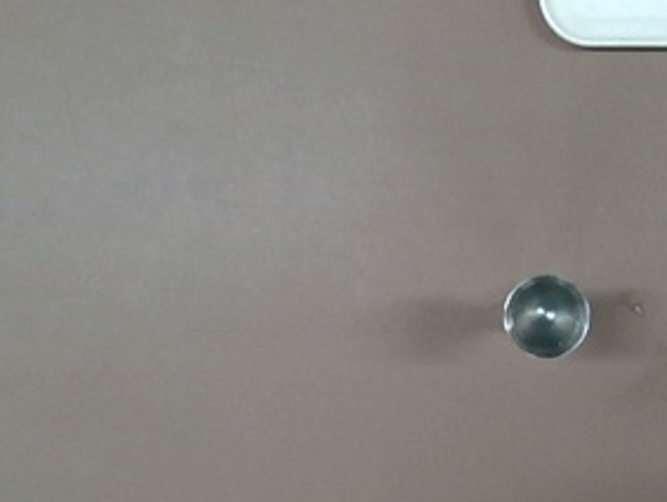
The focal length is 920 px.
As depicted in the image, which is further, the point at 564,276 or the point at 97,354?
the point at 97,354

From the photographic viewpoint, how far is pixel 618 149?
1.992ft

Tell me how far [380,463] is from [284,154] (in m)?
0.222

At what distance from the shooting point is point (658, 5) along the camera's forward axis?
1.972ft

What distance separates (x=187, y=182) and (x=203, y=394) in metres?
0.146

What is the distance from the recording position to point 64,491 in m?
0.668

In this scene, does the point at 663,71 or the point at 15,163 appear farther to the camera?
the point at 15,163

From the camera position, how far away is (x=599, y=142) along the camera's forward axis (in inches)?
23.99

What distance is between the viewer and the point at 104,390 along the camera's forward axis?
0.663 meters

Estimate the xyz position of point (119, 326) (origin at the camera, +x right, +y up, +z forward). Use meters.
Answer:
(-0.148, -0.054, 0.661)

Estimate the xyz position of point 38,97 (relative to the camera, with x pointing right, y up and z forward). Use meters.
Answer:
(-0.197, 0.101, 0.671)

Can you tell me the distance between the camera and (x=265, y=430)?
64.5 centimetres

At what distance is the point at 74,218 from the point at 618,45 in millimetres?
387

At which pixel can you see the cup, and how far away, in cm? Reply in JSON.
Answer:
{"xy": [545, 314], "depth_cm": 58.2}

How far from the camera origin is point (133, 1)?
0.660 meters

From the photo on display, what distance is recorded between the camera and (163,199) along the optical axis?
65.6 cm

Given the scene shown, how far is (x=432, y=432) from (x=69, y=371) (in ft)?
0.851
